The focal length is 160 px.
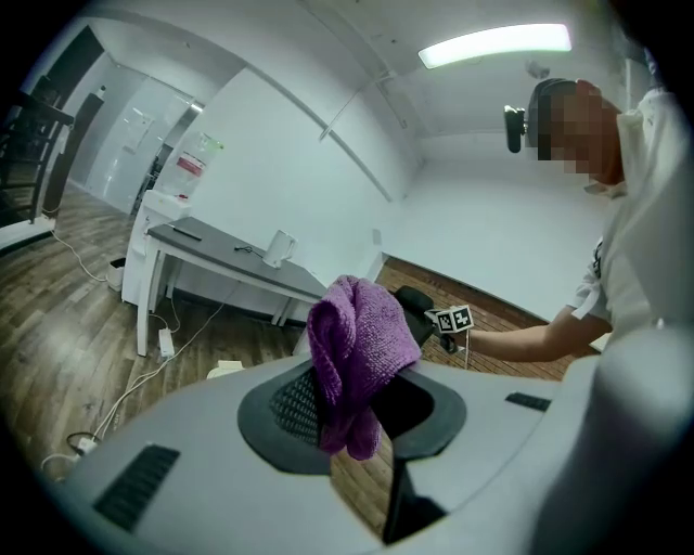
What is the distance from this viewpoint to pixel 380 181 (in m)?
1.979

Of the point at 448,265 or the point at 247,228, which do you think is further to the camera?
the point at 448,265

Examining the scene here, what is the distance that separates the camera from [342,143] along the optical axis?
4.998 ft

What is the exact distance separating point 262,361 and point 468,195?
2790 mm

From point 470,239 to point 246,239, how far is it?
2.247m

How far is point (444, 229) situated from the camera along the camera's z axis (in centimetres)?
176.2

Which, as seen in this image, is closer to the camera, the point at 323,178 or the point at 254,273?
the point at 254,273

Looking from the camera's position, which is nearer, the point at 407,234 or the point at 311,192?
the point at 311,192

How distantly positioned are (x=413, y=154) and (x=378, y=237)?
4.857ft

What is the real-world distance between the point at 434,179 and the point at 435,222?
0.796m

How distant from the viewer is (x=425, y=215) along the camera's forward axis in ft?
6.543

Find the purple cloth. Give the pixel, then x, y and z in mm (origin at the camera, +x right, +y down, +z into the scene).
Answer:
(358,344), at (6, 39, 84)

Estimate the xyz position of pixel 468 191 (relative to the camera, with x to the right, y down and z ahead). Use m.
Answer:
(1.518, -1.020, 1.652)

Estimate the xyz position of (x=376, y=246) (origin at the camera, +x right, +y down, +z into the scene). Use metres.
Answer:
(0.420, -0.375, 2.301)

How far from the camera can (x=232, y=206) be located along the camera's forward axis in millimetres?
1182

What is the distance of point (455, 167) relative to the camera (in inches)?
73.13

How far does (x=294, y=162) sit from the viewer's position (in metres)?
1.347

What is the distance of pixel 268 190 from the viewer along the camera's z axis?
1.312 meters
